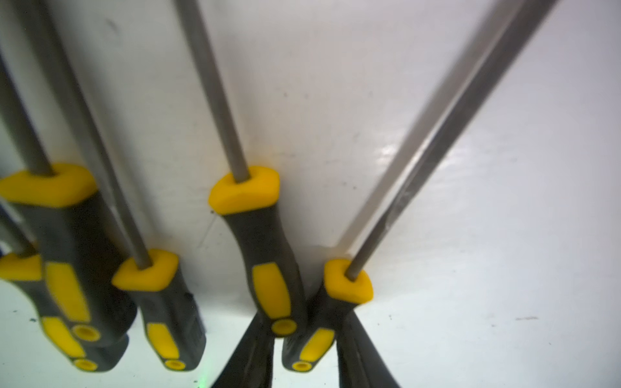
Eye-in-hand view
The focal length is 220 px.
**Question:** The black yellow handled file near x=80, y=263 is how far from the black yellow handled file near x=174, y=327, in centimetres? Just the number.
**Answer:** 3

